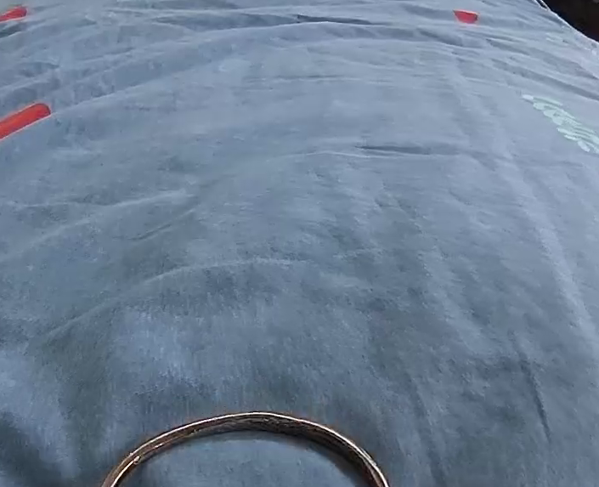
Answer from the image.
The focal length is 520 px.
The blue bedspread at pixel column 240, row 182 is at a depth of 8.1 in.
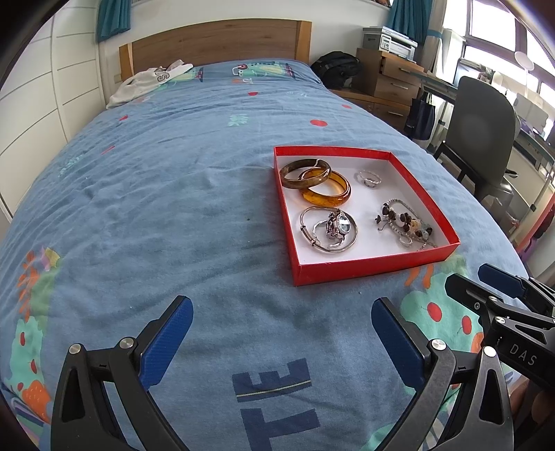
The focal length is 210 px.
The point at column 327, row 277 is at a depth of 7.3 in.
